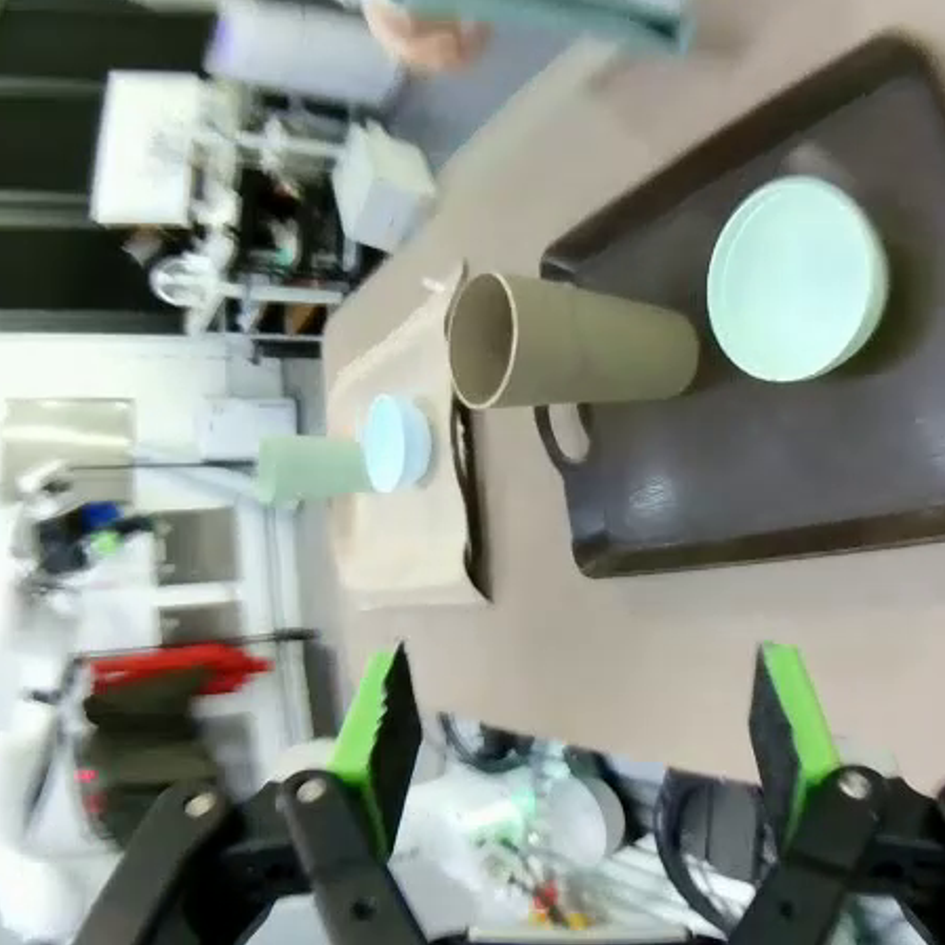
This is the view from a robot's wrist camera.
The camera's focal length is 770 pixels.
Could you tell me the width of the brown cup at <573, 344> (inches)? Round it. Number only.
3
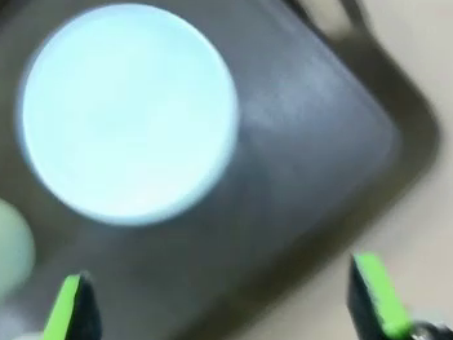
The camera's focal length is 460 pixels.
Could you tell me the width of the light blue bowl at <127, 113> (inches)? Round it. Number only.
5
